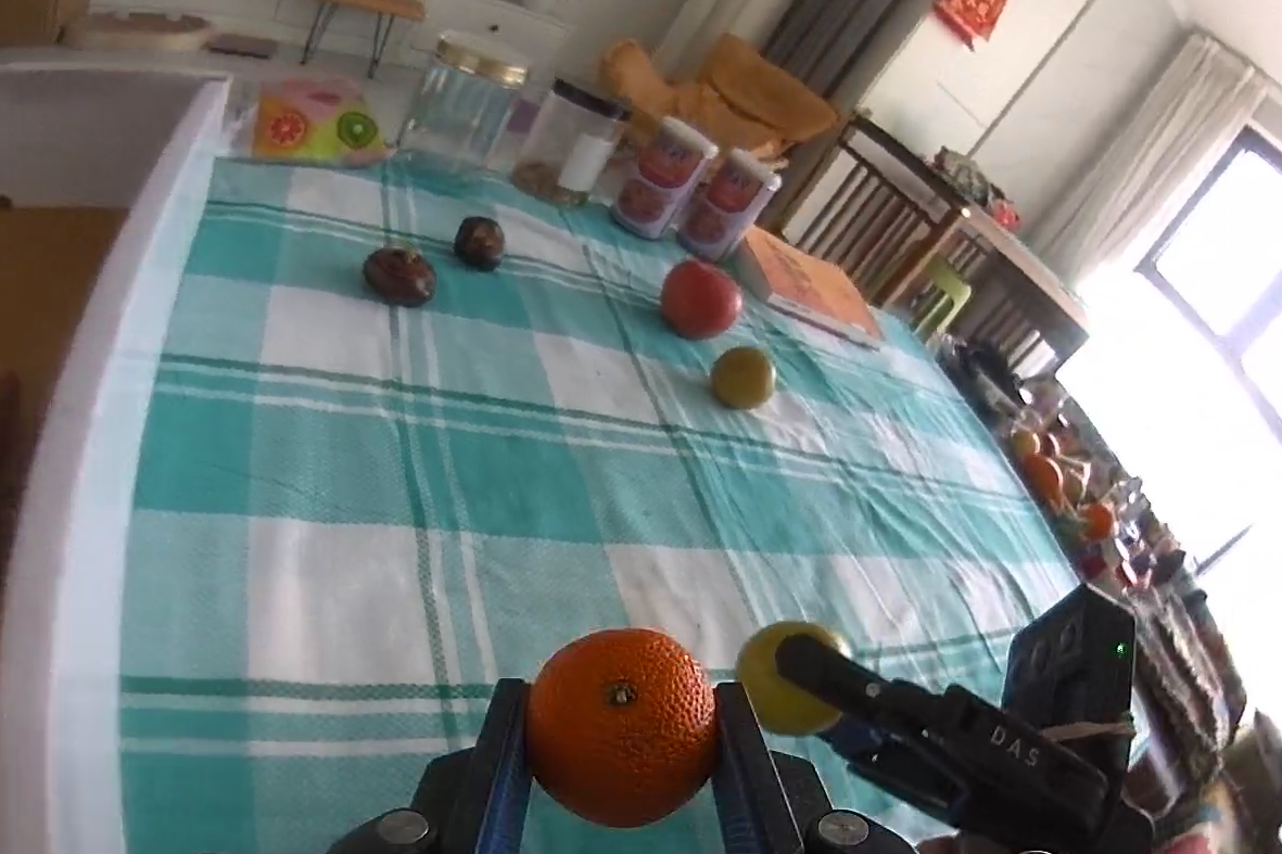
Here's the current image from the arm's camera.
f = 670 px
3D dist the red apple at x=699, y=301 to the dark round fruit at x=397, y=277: 24.4 cm
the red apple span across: 6.5 cm
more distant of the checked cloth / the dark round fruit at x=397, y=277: the dark round fruit
